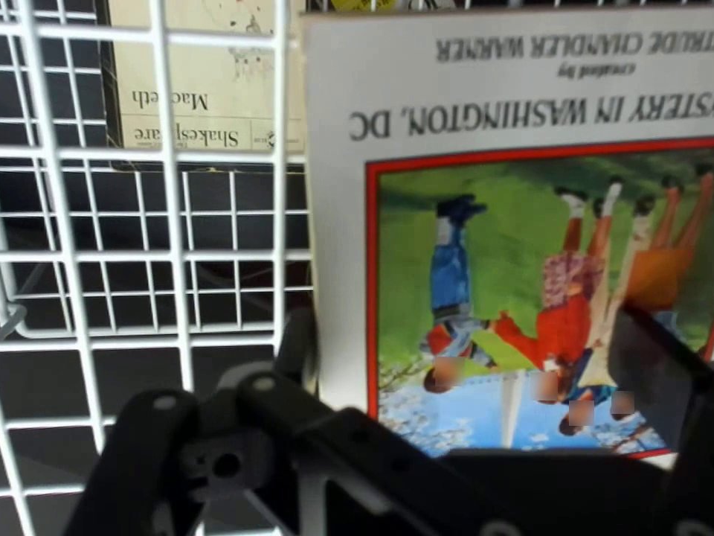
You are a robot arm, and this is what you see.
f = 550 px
Operator: Pick the farther one: the spot at <564, 171> or the bottom rack @ <198, 123>.
Robot: bottom rack @ <198, 123>
Operator: Quick sanity check: the spot at <442, 420> more than 8.2 cm out from the camera?
Robot: yes
Operator: How far off is the spot at <584, 240> from whoever took this picture? I need it in centimeters.
Robot: 14.2
Operator: in the picture how much farther away the spot at <16, 94> is than the spot at <580, 337>
I need it in centimeters.
Robot: 30.0
Operator: Depth estimate for the spot at <536, 193>, please. I need it in centimeters.
Robot: 13.4
